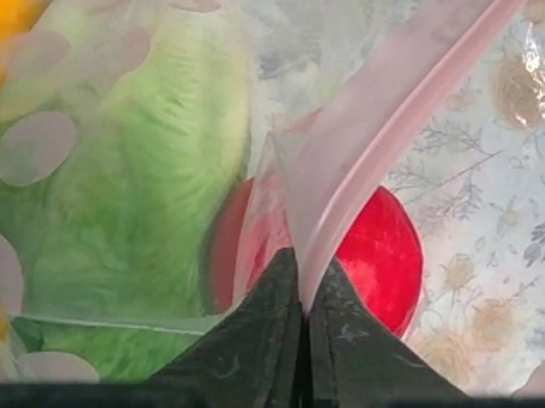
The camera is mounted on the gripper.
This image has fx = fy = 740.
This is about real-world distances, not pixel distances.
What's the distance between the spot at (72, 222) and the spot at (158, 93)? Round it.
0.05 metres
distance from the spot at (455, 214) to the spot at (132, 256)? Round it.
0.23 metres
Which object, the spot at (455, 214) or the spot at (158, 93), has more distance to the camera?
the spot at (455, 214)
Are the camera and the spot at (91, 156) more than 0.45 metres apart?
no
